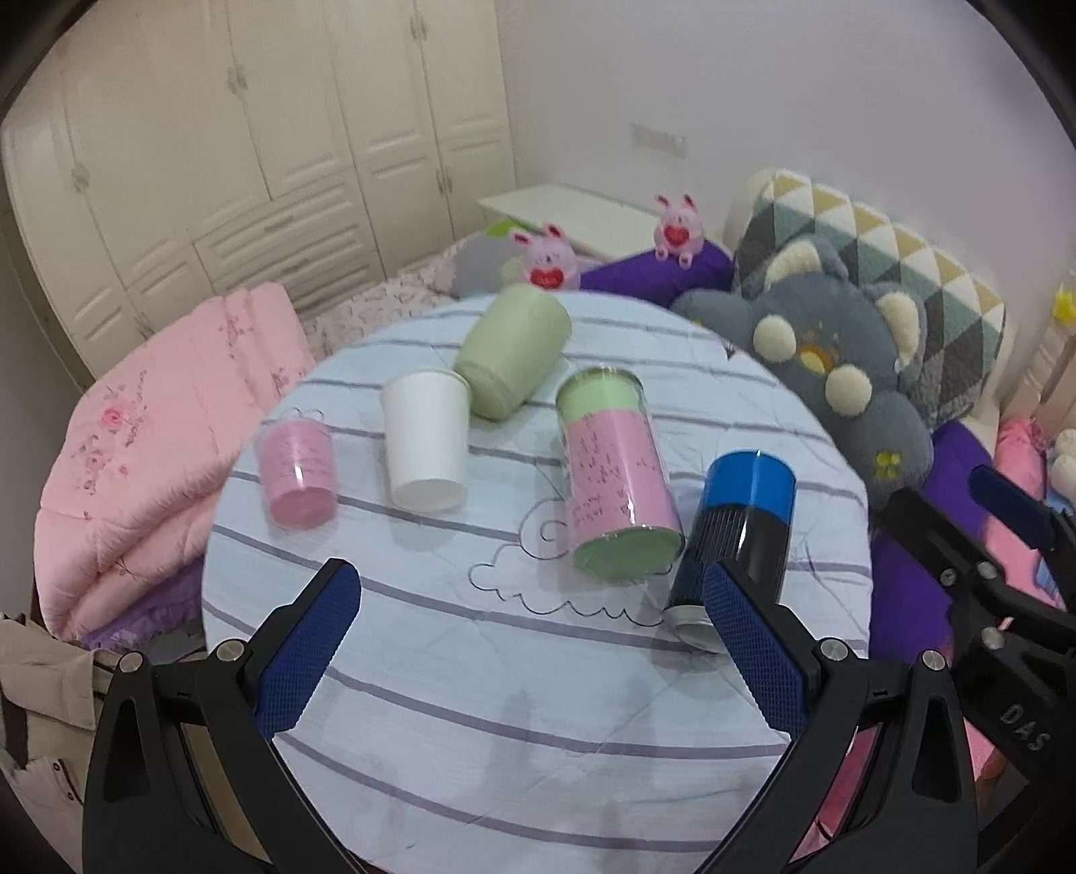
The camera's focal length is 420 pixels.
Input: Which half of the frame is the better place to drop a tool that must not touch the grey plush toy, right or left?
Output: left
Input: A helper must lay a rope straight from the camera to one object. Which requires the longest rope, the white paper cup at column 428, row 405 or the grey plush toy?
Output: the grey plush toy
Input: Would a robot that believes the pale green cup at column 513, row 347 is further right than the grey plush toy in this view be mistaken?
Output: yes
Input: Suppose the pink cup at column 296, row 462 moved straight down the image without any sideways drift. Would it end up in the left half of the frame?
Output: yes
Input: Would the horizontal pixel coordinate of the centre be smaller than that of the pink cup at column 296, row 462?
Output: no
